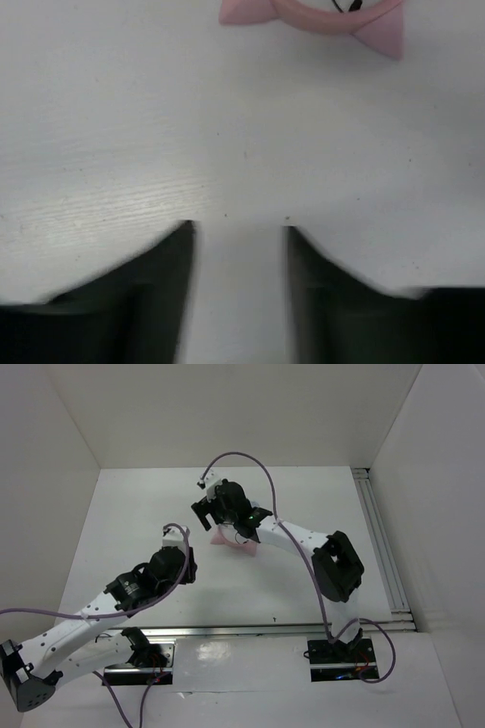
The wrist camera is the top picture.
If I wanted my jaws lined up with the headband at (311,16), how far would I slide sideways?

2.1 inches to the right.

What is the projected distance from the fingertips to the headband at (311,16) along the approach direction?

9.1 inches.

